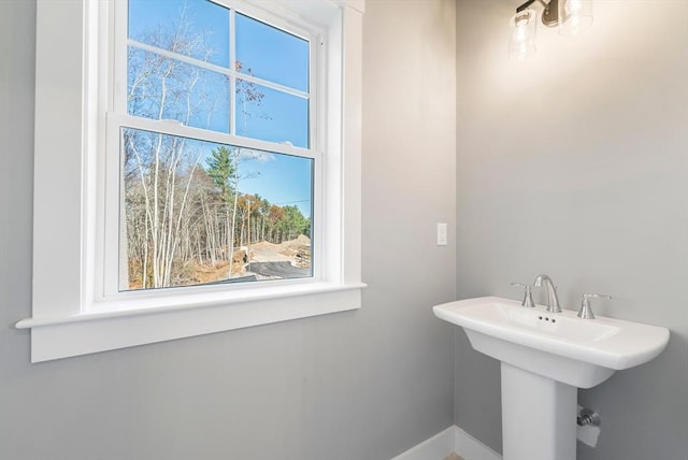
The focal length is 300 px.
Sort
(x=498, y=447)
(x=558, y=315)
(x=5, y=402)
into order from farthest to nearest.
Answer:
(x=498, y=447), (x=558, y=315), (x=5, y=402)

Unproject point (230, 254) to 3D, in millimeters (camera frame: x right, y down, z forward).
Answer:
(-433, 92, 1165)

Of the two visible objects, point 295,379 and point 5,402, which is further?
point 295,379

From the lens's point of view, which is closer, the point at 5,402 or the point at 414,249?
the point at 5,402

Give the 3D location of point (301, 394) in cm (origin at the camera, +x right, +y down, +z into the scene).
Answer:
(-16, 63, 117)

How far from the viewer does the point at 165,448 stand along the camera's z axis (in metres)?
0.92

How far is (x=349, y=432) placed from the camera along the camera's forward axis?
130cm

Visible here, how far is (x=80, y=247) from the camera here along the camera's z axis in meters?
0.80

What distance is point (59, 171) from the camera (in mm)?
777

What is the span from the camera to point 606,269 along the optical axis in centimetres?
114

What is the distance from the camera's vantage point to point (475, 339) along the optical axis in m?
1.18

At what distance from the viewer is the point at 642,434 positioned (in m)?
1.07

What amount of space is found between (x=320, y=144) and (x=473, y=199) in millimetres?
850

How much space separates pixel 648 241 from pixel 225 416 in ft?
5.09

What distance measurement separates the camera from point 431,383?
62.6 inches

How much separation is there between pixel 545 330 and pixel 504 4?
148 cm

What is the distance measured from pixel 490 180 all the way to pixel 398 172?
0.48 metres

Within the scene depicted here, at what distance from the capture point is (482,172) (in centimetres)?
156

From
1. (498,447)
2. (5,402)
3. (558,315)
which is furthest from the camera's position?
(498,447)

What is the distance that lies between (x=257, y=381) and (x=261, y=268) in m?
0.41

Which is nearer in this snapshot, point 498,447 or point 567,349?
point 567,349

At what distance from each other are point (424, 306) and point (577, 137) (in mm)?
988

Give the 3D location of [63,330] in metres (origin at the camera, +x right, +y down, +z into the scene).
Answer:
(-0.71, 0.26, 0.78)
